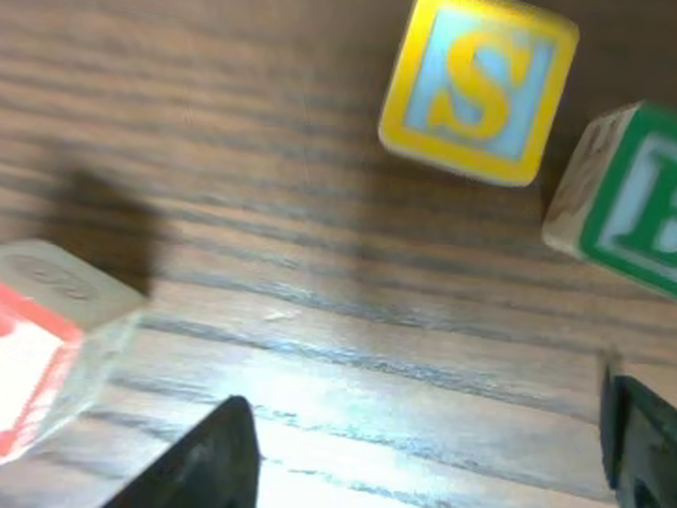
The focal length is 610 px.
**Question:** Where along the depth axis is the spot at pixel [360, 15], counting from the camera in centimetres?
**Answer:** Roughly 13.6 cm

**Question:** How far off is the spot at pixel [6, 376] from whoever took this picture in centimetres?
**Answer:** Roughly 12.2 cm

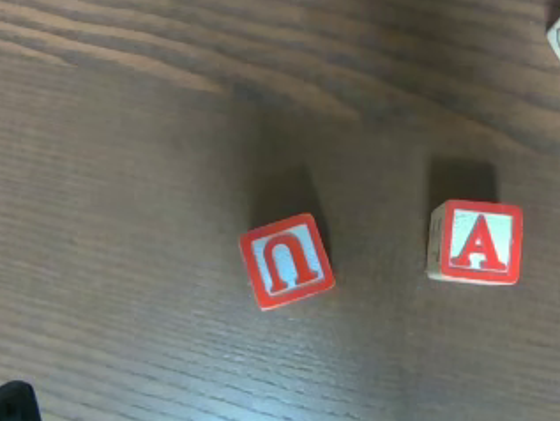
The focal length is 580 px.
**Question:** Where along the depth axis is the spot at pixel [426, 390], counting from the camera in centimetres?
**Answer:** Roughly 23.7 cm

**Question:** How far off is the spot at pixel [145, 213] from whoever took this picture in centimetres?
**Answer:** Roughly 25.5 cm

